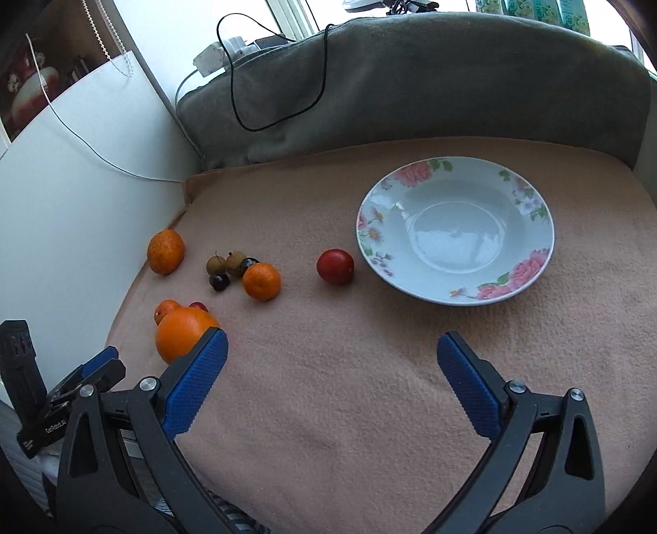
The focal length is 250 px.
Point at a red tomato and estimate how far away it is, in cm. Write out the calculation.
Position in the image: (334, 265)
Endpoints: (316, 267), (354, 267)
Apparent span = 354 - 316 = 38 px
True span ≈ 3.3 cm
Distance from the camera = focal length * true span / apparent span = 250 * 3.3 / 38 = 21.7 cm
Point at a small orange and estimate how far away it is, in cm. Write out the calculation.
Position in the image: (262, 280)
Endpoints: (253, 265), (271, 299)
Apparent span = sqrt((271 - 253)^2 + (299 - 265)^2) = 38 px
True span ≈ 3.6 cm
Distance from the camera = focal length * true span / apparent span = 250 * 3.6 / 38 = 23.7 cm
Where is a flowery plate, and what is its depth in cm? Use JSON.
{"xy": [529, 267], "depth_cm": 14.3}
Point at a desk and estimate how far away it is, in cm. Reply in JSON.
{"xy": [329, 410], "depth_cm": 15.6}
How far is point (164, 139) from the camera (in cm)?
39.1
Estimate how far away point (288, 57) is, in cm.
25.4
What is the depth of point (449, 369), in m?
0.090
